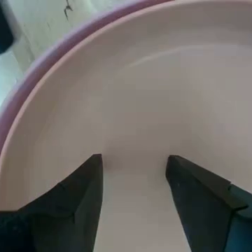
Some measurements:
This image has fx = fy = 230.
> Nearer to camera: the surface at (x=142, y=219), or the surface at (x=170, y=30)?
That would be the surface at (x=170, y=30).
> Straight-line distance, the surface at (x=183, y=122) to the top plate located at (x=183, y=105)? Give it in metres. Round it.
Estimated: 0.01 m.
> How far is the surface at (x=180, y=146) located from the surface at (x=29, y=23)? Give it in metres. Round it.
About 0.12 m.
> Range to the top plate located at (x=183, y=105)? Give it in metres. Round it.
About 0.12 m.
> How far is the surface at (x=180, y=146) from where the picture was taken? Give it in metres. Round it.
0.13 m or so.
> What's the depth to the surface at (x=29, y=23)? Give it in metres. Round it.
Maybe 0.14 m.
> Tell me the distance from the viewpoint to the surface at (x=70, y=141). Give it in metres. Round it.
Maybe 0.12 m.
